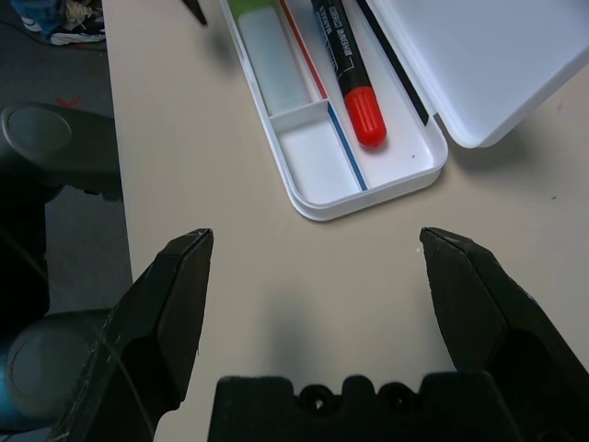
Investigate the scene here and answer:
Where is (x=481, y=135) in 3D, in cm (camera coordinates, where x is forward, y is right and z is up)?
(17.6, 9.4, 4.2)

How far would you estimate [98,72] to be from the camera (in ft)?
3.993

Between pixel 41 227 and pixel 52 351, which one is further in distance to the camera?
pixel 41 227

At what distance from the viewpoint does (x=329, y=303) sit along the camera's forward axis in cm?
18.1

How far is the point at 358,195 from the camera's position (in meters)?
0.186

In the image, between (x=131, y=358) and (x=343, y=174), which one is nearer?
(x=131, y=358)

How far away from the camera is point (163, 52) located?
0.800 ft

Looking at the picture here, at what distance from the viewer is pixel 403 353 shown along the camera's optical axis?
0.170 metres

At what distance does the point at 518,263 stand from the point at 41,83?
1.492 m

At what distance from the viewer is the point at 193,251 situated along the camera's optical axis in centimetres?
10.4

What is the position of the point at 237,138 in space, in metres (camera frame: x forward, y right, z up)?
(0.217, -0.030, 0.049)

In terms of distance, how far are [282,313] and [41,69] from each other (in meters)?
1.472

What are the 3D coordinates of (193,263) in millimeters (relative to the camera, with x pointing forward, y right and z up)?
(104, -27, -12)

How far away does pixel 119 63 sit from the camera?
24.3 cm

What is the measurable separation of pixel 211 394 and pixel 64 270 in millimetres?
1022

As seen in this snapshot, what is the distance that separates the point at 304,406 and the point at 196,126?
0.637ft

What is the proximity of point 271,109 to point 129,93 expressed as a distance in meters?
0.096

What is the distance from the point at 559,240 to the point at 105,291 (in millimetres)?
1020

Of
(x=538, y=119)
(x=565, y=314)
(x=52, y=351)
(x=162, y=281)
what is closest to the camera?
(x=162, y=281)

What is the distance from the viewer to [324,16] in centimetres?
22.6

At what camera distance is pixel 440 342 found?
0.170 meters

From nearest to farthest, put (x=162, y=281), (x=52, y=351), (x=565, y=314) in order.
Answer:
(x=162, y=281)
(x=565, y=314)
(x=52, y=351)
